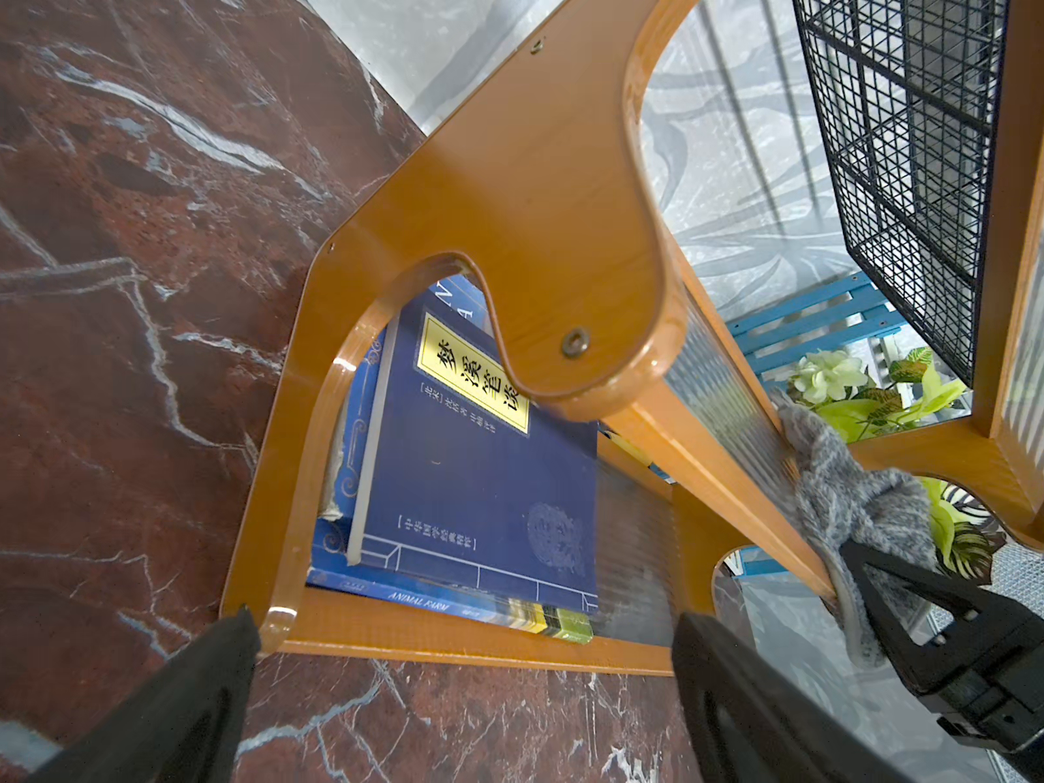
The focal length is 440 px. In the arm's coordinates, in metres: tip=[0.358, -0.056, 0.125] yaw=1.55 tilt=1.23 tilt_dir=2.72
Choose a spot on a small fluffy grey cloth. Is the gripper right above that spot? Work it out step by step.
Small fluffy grey cloth: pixel (873, 507)
Where the gripper would land: (232, 662)
Error right in the image: about 0.351 m
Error up in the image: about 0.095 m
Image right, in the arm's axes = (cos(yaw), sin(yaw)) = (cos(1.55), sin(1.55)) = (0.021, 1.000)
Image up, in the arm's axes = (-sin(yaw), cos(yaw)) = (-1.000, 0.021)
Move = error right * image right + error up * image up = 0.351 * (0.021, 1.000) + 0.095 * (-1.000, 0.021) = (-0.088, 0.353) m
Goal = tip + move = (0.358, -0.056) + (-0.088, 0.353) = (0.270, 0.297) m
Length of the move = sqrt((-0.088)^2 + 0.353^2) = 0.364 m
Lined up (within 0.02 m)? 0.364 >= 0.02, so no
